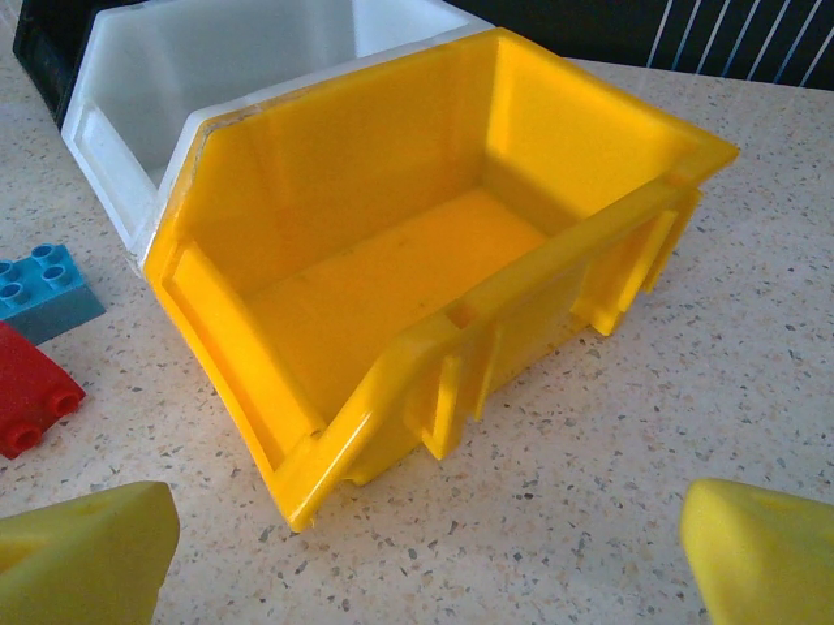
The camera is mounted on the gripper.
To push the red lego at pixel column 33, row 383 off the farther of the photo's left and right edges, which side of it do I poke, left or right?
Answer: left
For the blue lego at pixel column 39, row 288 to come early in a sideways sweep across the picture, which side should the sweep start on, left or right?
Answer: left
Which way should the white bin at pixel column 223, row 78 be pushed to move it toward the middle of the photo, left or right?
Answer: right
